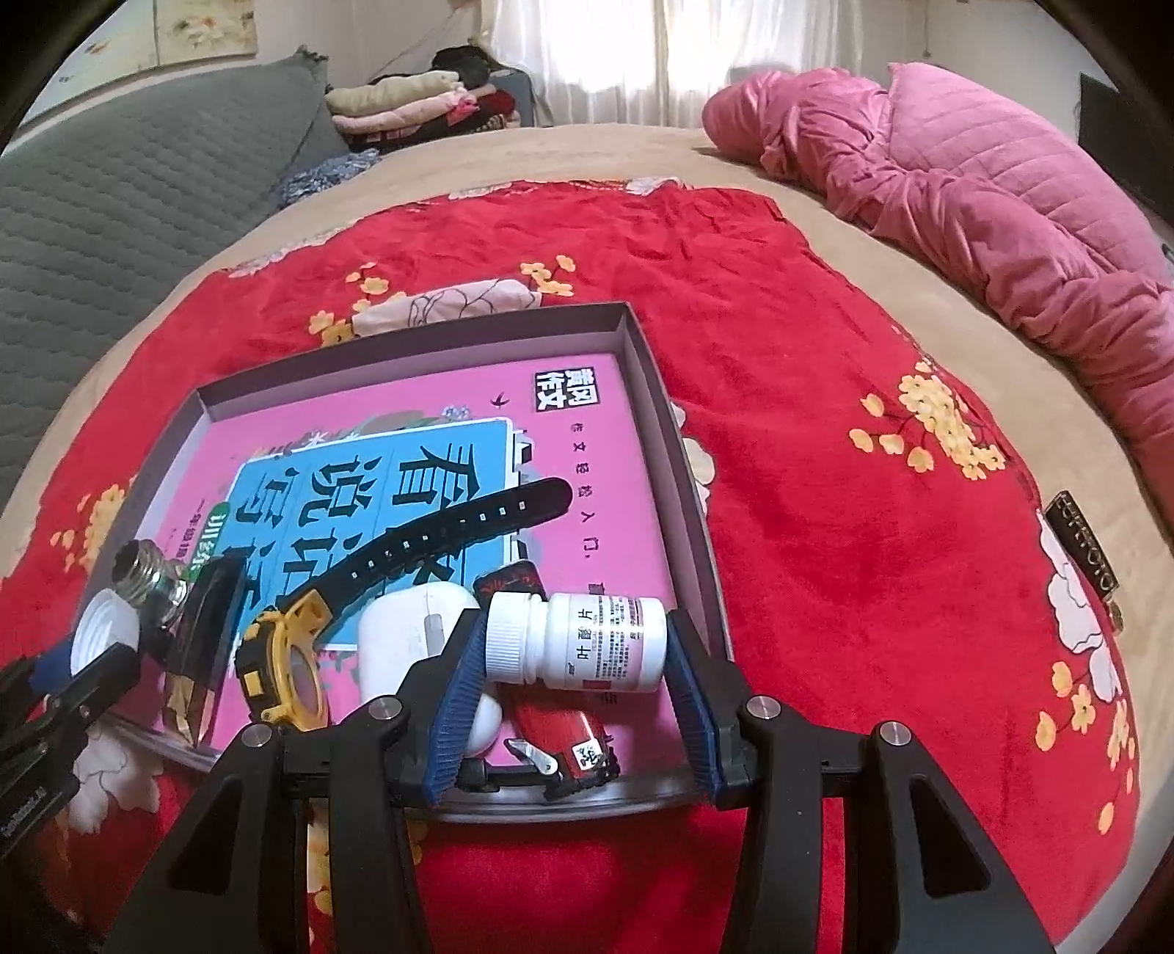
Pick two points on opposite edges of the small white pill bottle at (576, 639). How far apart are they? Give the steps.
Actual span ≈ 2.4 cm
Edge pixels: (574, 689), (578, 594)
Span in the image = √((578 - 574)² + (689 - 594)²) = 95 px
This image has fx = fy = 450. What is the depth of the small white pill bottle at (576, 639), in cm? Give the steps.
Distance from the camera = focal length × actual span / span in the image = 450 × 2.4 / 95 = 11.4 cm
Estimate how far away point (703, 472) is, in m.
0.190
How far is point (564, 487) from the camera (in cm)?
17.1
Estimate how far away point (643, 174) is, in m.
0.584
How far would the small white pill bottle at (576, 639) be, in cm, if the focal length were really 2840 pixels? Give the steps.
Distance from the camera = focal length × actual span / span in the image = 2840 × 2.4 / 95 = 71.7 cm
